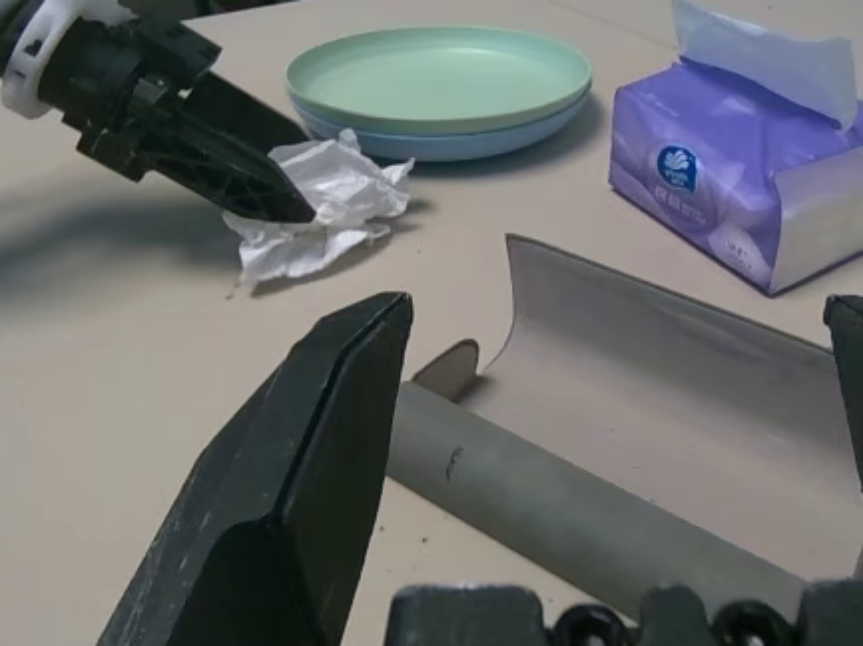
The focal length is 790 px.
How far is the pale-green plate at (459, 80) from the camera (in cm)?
48.8
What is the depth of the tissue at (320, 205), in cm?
35.5
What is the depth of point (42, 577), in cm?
22.2
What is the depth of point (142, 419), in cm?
27.5
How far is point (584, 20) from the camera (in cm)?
68.5
